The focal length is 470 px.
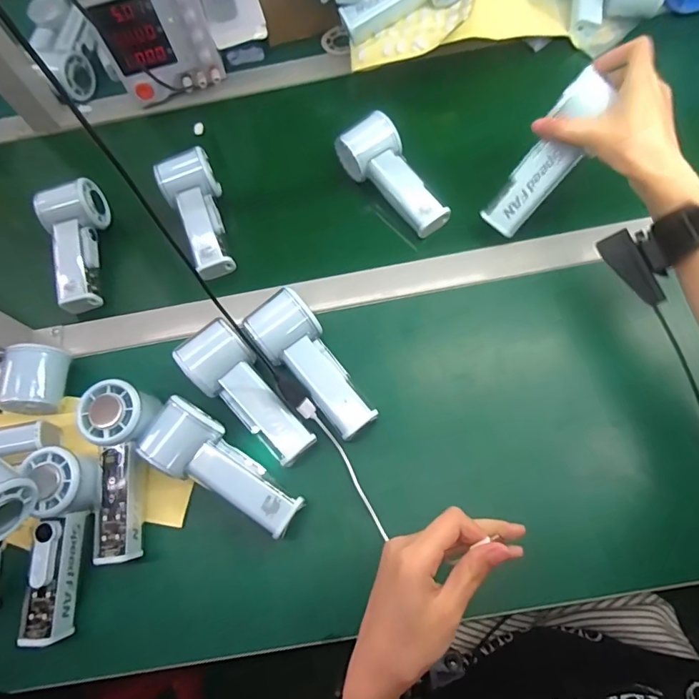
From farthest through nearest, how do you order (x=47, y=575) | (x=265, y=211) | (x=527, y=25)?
(x=265, y=211), (x=527, y=25), (x=47, y=575)

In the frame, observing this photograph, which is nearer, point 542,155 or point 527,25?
point 542,155

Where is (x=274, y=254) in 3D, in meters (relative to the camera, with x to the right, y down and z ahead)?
(-0.138, -0.173, 0.849)

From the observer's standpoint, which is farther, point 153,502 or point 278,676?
point 278,676

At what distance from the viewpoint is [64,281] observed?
1.681 ft

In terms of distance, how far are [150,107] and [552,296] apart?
0.582 m

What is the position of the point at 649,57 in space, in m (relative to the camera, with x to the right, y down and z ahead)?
(0.247, -0.240, 0.382)

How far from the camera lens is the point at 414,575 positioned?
0.281 m

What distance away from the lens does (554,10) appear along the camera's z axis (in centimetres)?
61.2

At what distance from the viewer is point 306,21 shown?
25.69 inches

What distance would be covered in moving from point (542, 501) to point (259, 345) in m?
0.292

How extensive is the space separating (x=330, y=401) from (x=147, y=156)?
50.5 cm

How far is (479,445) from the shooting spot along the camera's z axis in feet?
1.443

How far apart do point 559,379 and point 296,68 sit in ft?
1.773

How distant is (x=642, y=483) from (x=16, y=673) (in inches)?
21.87

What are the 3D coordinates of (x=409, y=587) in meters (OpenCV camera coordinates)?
(0.036, 0.144, 0.280)

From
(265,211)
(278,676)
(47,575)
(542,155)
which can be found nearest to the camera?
(47,575)

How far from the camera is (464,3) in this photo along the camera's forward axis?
56.1cm

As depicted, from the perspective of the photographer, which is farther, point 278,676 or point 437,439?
point 278,676

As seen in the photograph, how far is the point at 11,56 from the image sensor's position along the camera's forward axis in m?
0.561

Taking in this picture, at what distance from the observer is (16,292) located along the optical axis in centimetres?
88.3

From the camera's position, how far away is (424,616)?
0.922 ft

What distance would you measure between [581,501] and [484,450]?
90mm
